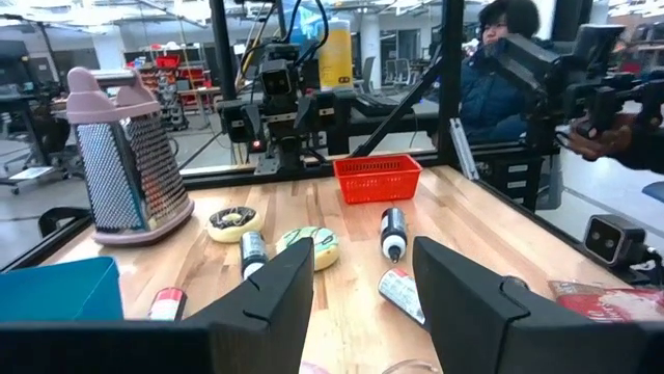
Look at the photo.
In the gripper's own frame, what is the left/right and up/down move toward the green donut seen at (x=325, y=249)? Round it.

You'd go 2 centimeters to the left and 16 centimeters down.

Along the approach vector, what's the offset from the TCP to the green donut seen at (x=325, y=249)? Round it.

The green donut seen at (x=325, y=249): 27 centimeters.

